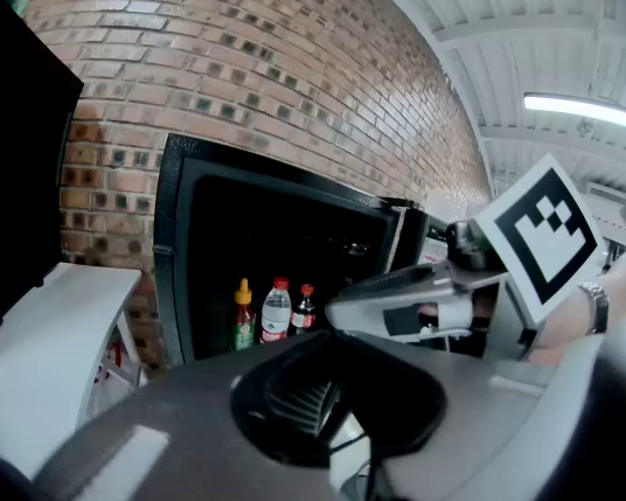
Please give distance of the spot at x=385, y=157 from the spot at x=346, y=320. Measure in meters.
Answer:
It comes to 0.876 m.
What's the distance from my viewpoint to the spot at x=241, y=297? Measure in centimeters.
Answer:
31.3 cm, roughly.
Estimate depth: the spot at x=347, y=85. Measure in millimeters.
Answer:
The depth is 540 mm.
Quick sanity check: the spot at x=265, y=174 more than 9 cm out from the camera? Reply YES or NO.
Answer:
YES
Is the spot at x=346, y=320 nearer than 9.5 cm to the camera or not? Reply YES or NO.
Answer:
NO
